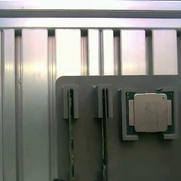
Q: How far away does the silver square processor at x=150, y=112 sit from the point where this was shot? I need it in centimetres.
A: That's 20.6 centimetres.
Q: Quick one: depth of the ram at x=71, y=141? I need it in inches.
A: The depth is 7.9 inches.
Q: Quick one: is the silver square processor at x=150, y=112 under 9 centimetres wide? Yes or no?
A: Yes
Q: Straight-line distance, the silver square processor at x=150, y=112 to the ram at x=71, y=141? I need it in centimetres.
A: I get 9.3 centimetres.
